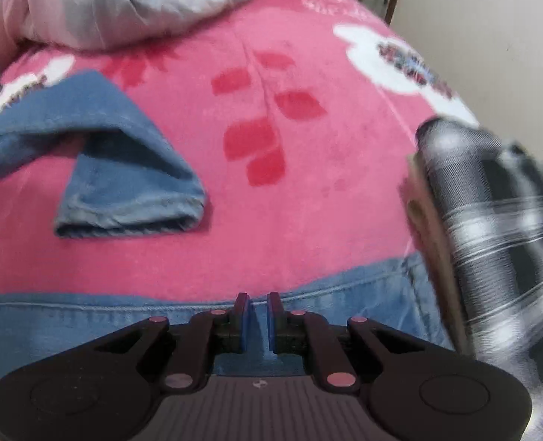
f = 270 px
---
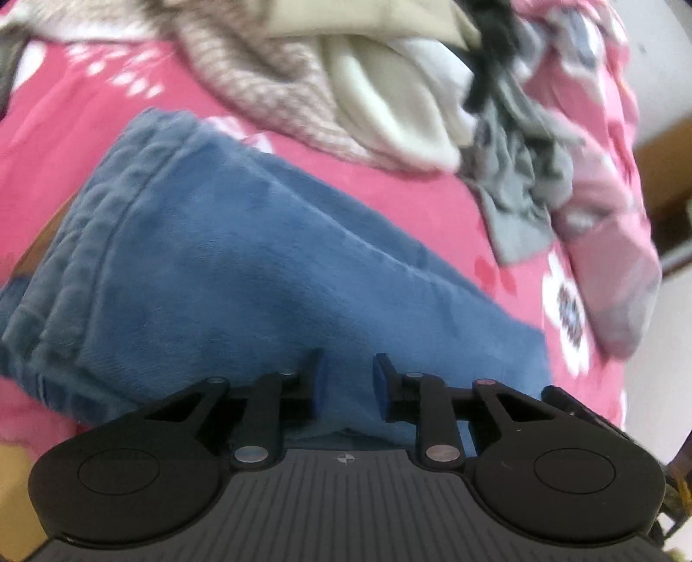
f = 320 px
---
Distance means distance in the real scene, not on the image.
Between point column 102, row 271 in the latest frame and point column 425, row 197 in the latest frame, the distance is 0.31 meters.
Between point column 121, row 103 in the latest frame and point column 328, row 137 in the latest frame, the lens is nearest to point column 121, row 103 in the latest frame.
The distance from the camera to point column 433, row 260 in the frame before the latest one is 0.16 meters.
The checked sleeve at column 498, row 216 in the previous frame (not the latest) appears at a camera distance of 0.11 meters.
